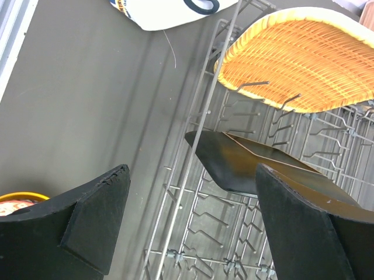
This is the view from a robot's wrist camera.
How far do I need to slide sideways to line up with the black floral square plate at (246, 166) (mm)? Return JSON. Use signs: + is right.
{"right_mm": 51}
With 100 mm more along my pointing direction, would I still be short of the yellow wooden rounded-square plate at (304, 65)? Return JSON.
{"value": true}
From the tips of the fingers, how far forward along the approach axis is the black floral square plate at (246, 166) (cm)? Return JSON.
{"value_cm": 3.8}
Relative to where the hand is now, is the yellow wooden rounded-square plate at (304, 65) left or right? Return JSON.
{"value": "right"}
